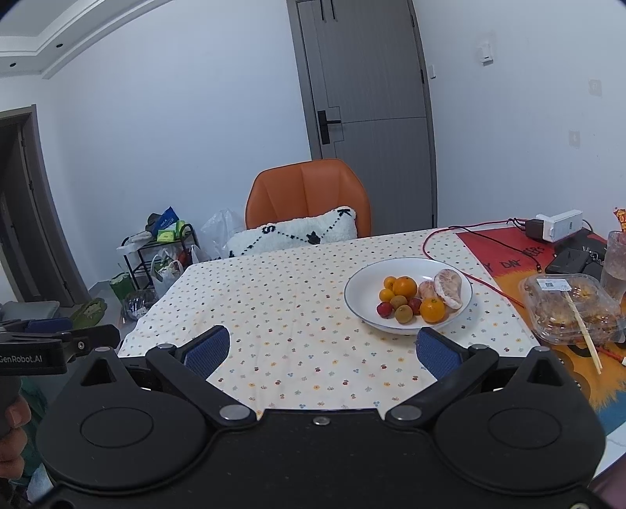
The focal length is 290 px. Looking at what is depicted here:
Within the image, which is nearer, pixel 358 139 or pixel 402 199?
pixel 358 139

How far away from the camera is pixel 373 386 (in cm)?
33.1

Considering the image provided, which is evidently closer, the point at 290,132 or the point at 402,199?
the point at 290,132

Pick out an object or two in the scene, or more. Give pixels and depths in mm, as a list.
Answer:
- fruits (415, 300): 436 mm
- white plate (364, 286): 501 mm

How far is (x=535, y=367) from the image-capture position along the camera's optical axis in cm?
6.6

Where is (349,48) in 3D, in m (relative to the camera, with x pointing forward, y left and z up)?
(1.601, -0.191, 1.421)

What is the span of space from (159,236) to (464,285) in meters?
2.093

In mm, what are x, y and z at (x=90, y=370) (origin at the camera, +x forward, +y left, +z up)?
(61, 69, -33)

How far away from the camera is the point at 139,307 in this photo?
5.993 ft

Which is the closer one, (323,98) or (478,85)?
(478,85)

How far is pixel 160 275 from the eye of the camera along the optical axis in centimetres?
180.6

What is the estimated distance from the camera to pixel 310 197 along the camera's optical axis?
1.150 metres

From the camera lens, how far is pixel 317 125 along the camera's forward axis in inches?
72.56

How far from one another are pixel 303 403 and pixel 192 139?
2080mm

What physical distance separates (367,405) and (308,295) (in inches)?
10.65

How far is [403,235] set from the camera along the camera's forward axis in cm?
73.5

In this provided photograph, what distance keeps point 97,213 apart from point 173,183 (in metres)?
0.920

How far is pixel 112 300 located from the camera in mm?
2159
